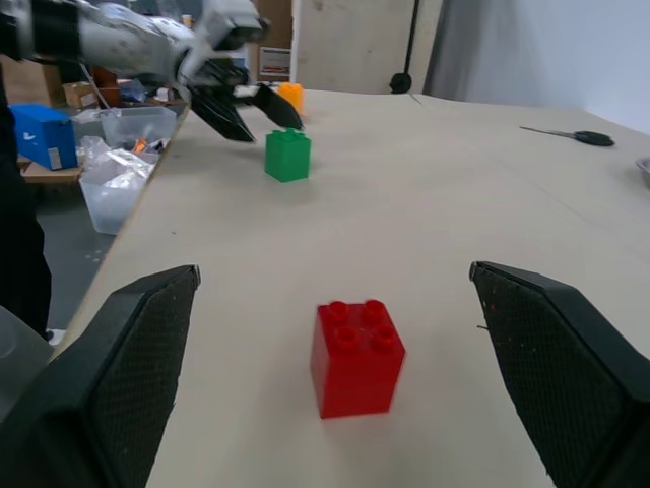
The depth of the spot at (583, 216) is 0.374 m.
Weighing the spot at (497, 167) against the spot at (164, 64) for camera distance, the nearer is the spot at (164, 64).
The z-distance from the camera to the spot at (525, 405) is 0.078 m.
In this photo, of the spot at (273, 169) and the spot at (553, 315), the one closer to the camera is the spot at (553, 315).
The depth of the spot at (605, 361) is 0.061 m.
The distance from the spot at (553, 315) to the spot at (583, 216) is 0.370 m.
